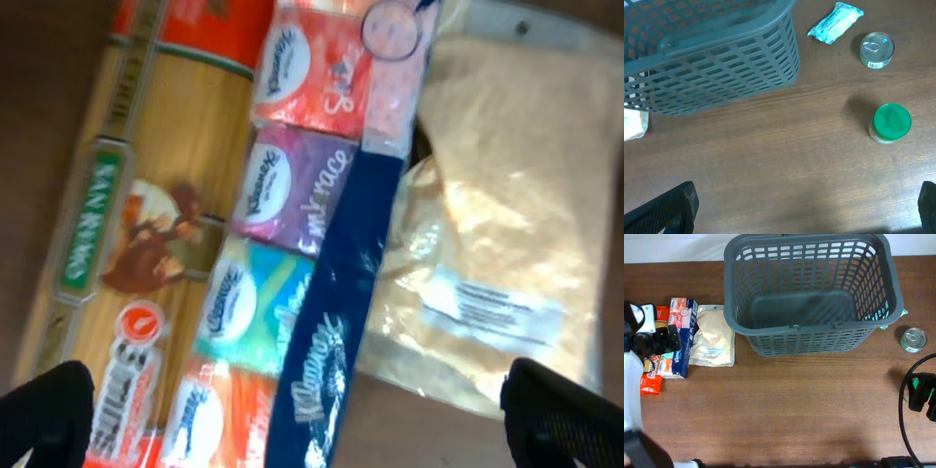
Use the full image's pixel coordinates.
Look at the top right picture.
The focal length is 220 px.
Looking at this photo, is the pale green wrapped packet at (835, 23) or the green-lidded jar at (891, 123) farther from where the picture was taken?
The pale green wrapped packet.

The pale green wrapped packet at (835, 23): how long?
4.5 inches.

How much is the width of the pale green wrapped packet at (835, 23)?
2.2 inches.

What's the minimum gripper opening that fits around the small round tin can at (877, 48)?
2.9 inches.

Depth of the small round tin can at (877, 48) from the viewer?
18.8 inches.

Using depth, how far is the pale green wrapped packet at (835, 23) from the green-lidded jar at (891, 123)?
10.6 inches.

